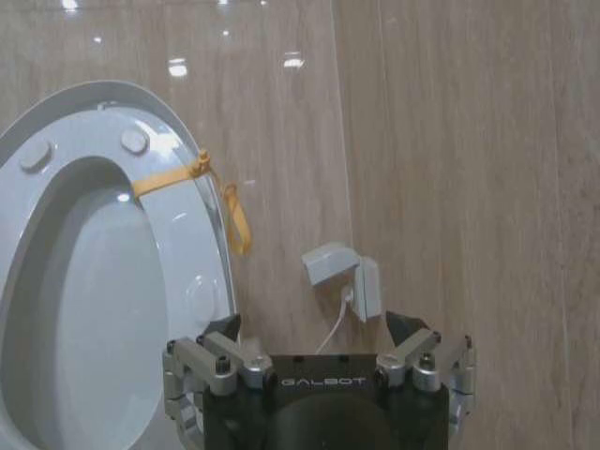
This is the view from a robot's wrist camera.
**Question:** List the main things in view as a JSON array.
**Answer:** ["toilet seat and lid", "yellow strap", "white wall box with open cover", "white cord", "tan wall", "robot gripper"]

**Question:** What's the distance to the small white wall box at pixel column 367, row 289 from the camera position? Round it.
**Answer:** 26 inches

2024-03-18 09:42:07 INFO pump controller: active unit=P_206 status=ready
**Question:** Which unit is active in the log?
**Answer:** The active unit is P_206.

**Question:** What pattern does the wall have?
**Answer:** Faint streaks, like wood or stone grain

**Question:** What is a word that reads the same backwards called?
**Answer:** A palindrome

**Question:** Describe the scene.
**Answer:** A robot gripper is in front of a glossy tan wall in what looks like a bathroom. A white toilet seat with a yellow strap tied around it is on the left. A small white box with an open cover and a cord is on the wall.

